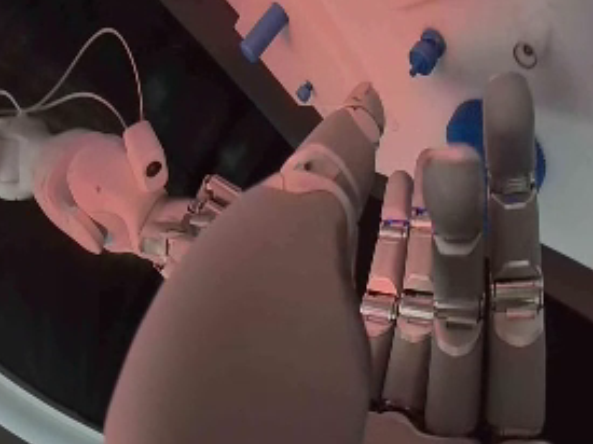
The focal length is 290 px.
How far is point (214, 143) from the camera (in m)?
0.917
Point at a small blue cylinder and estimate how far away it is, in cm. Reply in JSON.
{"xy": [274, 20], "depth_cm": 18.2}
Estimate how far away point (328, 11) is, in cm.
17.1
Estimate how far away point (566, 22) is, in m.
0.072
